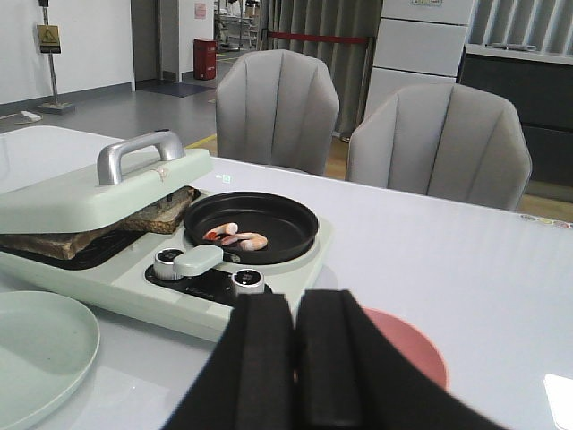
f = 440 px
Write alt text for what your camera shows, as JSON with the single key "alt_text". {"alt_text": "A tabletop cooker with a lidded grill and a black pan holding a little food, on a white table with grey chairs behind it and a dark gripper in the foreground."}
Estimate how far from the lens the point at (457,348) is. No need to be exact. About 48 cm.
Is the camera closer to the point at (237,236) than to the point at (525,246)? Yes
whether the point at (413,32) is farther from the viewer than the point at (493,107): Yes
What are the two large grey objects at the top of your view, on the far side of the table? Chairs
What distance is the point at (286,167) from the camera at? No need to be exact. It's roughly 188 cm from the lens.
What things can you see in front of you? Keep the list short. Table, two-part cooker, black pan with food, plates, chairs, black gripper
